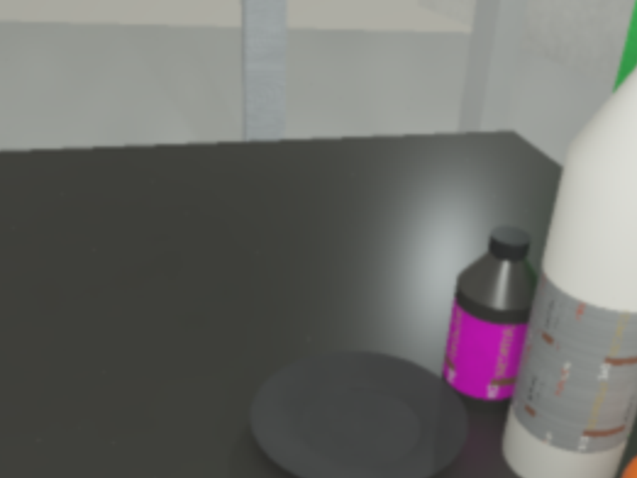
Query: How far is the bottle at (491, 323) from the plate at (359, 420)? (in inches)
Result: 4.8
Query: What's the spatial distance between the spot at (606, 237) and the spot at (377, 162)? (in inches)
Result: 24.4
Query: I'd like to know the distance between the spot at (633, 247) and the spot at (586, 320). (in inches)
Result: 2.2
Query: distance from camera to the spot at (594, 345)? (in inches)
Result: 18.3
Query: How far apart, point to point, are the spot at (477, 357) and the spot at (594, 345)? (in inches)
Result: 5.0
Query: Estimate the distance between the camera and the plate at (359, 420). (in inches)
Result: 23.0
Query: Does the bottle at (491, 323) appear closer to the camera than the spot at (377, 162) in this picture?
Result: yes
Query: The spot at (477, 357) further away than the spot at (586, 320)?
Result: yes
